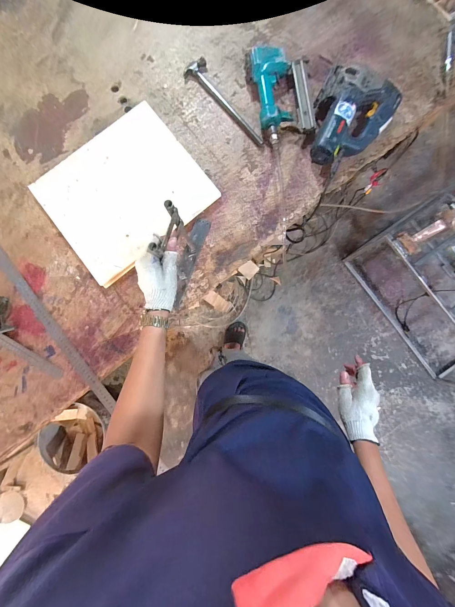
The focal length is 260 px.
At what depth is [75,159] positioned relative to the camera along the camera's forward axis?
2.197 feet

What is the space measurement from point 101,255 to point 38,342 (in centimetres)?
28.0

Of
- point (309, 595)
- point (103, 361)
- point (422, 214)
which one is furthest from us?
point (422, 214)

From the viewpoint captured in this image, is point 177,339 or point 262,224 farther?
point 177,339

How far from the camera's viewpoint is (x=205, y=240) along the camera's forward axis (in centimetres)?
67.1

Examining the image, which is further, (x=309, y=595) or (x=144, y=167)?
(x=144, y=167)

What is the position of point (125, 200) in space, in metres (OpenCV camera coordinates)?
(-0.259, -0.261, 0.659)

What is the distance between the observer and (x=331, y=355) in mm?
1332

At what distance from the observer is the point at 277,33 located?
695mm

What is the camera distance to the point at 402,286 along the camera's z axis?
4.273ft

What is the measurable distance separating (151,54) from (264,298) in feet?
3.32

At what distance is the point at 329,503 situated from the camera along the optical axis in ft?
0.88

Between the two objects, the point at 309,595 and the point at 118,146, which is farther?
the point at 118,146

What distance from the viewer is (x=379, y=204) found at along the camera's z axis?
1.36 metres

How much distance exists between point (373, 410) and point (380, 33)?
963 millimetres

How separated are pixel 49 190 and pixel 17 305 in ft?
1.00

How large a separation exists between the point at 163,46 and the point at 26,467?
1862 mm

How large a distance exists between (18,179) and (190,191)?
462 millimetres

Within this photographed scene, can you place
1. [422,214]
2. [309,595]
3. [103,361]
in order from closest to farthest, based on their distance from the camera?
[309,595]
[103,361]
[422,214]

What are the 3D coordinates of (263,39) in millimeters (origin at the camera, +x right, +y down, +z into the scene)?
(96, -710, 698)

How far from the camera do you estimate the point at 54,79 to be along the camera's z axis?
698 mm

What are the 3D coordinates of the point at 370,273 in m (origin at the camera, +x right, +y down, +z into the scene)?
(0.750, -0.157, 1.362)

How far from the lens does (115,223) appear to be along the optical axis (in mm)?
658
